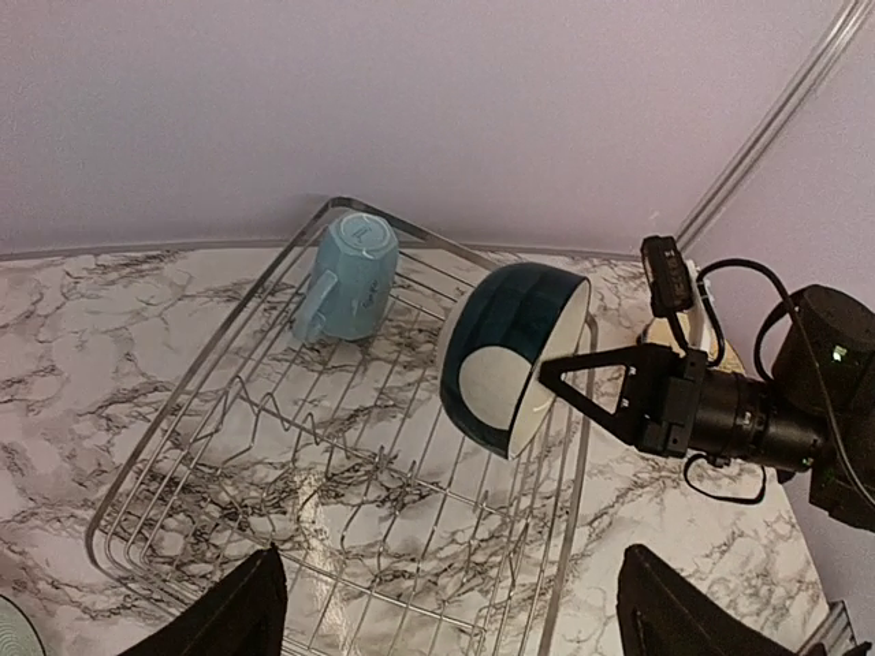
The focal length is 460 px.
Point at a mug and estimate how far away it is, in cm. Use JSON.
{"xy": [357, 256], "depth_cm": 38.0}
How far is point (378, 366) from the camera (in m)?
0.482
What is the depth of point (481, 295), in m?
0.236
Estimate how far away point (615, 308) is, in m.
0.683
